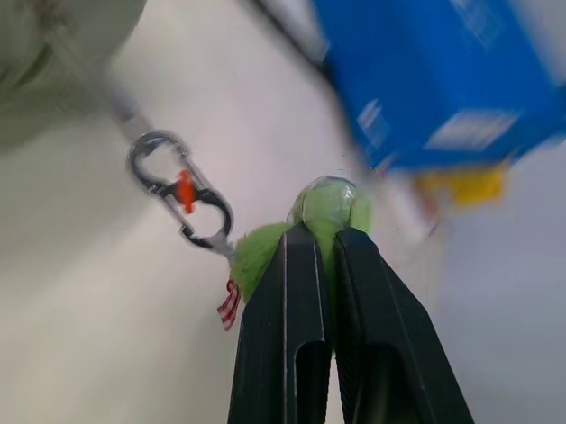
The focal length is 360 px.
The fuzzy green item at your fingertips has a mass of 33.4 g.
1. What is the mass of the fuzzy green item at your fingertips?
33.4 g
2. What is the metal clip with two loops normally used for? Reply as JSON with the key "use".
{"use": "clipping or attaching things together"}
3. Can you tell how far the surface at [364, 302] is from the camera? Roughly is fine.
Roughly 6 cm
4. Please report the distance between the lens and the green plush keychain at [324, 209]. Roughly is fine.
Roughly 10 cm
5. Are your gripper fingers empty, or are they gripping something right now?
Gripping something
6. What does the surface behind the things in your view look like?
Plain, pale off-white
